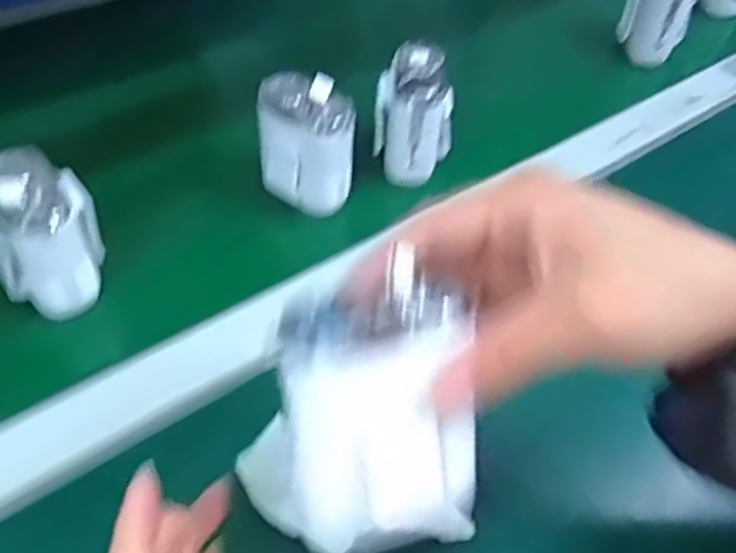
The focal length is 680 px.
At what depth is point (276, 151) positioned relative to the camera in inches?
18.13

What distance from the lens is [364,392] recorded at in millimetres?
228

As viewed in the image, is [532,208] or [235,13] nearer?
[532,208]

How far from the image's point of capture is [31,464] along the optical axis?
37.6 cm

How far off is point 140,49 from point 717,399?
0.764 meters

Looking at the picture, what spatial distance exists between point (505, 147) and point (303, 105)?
45.1cm

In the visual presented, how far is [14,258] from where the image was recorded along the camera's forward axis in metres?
0.398

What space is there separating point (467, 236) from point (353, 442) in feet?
0.263

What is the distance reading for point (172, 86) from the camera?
84.3 cm

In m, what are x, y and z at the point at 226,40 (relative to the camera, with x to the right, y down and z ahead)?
(-0.178, -0.298, 0.850)

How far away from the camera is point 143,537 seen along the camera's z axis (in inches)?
9.11

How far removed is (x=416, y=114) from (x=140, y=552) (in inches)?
13.20

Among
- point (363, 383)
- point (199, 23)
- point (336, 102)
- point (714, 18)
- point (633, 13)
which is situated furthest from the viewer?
point (199, 23)

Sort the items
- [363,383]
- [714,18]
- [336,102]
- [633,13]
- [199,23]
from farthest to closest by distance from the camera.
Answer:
[199,23], [714,18], [633,13], [336,102], [363,383]

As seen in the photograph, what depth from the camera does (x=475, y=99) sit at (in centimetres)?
83.3

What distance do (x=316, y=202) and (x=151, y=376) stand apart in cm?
16.3

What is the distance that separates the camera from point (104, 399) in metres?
0.405

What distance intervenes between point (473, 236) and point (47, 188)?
0.259 metres

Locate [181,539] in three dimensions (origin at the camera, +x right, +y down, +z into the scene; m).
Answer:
(-0.070, 0.098, 0.263)

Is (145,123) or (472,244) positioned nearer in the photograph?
(472,244)

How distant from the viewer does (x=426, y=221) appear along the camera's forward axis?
24.5 centimetres

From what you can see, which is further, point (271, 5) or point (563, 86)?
point (271, 5)

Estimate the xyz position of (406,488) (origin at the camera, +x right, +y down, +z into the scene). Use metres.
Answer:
(0.013, 0.072, 0.237)
